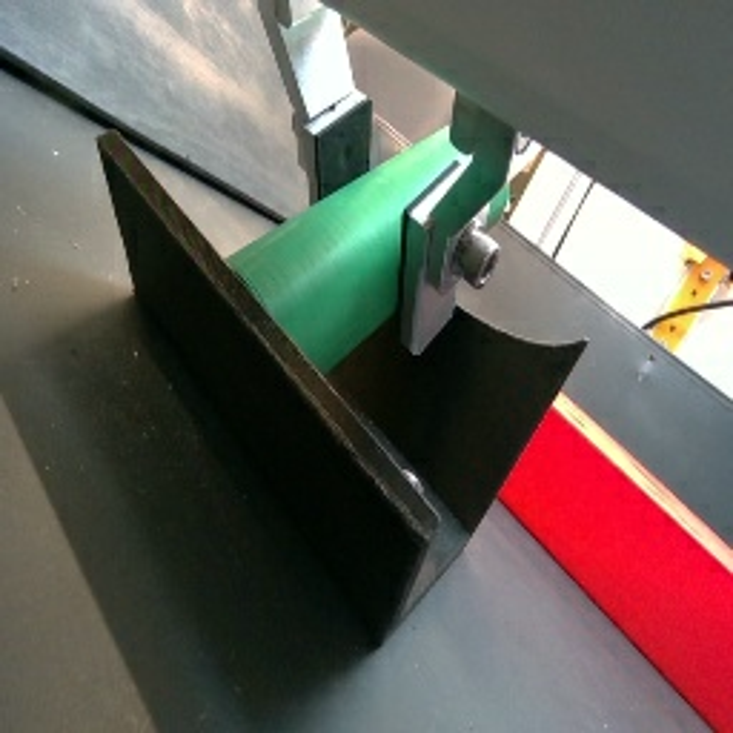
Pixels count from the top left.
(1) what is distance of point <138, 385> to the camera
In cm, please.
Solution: 12.0 cm.
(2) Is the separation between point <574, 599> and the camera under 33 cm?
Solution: Yes.
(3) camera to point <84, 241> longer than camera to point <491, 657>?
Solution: Yes.
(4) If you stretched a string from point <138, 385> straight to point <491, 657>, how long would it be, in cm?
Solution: 11.8 cm.
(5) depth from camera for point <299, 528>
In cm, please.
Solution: 11.7 cm.
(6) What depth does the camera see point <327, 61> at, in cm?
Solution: 12.4 cm.
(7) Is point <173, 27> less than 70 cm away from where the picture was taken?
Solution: Yes.
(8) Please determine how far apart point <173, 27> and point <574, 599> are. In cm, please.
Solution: 39.2 cm.
